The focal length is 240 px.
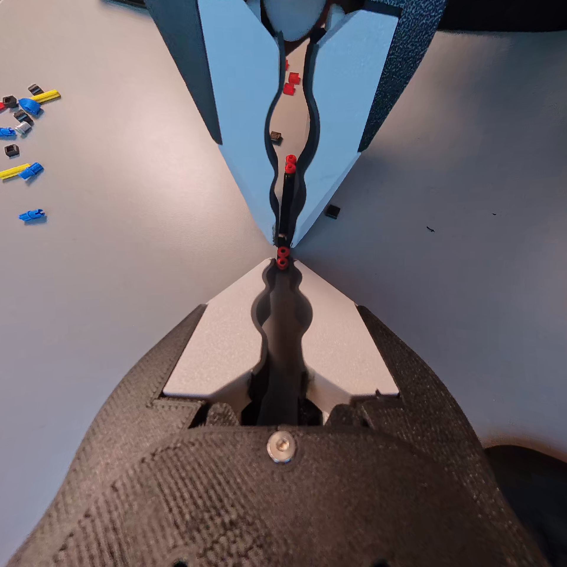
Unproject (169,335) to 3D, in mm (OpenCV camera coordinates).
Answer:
(-39, 18, 82)

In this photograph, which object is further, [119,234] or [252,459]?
[119,234]

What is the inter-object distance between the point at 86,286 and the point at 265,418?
0.141 metres

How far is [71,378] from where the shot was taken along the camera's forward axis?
0.139 metres

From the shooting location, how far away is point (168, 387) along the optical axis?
0.214 feet

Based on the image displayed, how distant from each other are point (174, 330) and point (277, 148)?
0.159 metres

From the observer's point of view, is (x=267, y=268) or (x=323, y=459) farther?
(x=267, y=268)

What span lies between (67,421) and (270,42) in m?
0.203

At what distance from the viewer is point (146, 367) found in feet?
0.231

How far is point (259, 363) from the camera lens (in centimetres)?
7.2

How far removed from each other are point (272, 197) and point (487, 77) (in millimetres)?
227

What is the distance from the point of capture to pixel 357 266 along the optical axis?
0.508 feet

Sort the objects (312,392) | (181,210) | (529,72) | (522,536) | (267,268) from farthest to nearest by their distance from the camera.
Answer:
(529,72) → (181,210) → (267,268) → (312,392) → (522,536)

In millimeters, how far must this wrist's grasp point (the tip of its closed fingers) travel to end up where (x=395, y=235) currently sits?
78

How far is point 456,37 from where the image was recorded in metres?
0.211

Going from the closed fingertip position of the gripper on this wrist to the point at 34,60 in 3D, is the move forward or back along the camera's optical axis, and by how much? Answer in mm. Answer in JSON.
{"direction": "forward", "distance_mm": 64}

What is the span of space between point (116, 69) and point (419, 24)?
0.256 m

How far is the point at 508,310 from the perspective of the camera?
144 mm

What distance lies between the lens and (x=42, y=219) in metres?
0.170

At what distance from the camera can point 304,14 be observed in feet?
0.308

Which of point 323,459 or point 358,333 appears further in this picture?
point 358,333

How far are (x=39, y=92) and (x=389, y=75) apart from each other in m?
0.283

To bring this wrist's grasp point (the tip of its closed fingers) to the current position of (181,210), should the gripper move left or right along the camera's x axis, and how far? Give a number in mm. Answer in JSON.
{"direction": "left", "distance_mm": 73}

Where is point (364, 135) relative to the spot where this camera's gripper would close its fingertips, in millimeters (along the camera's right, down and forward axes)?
(34, -48, -52)

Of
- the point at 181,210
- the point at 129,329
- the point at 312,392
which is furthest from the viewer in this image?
the point at 181,210

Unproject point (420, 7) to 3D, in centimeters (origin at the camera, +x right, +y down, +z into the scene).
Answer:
(4.3, -8.8, 7.6)

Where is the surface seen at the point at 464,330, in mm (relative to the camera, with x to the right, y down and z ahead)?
(107, 28, 142)
